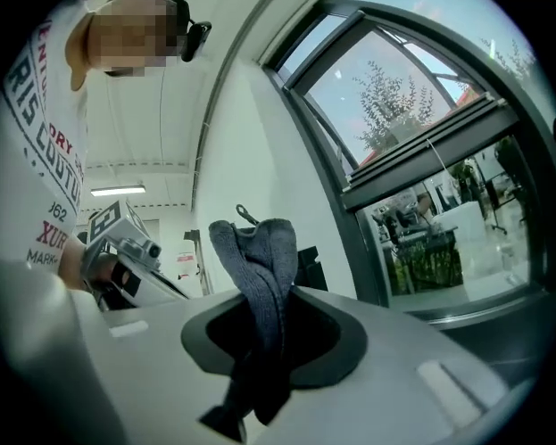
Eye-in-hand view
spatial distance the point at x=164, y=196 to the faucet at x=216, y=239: Faucet not visible
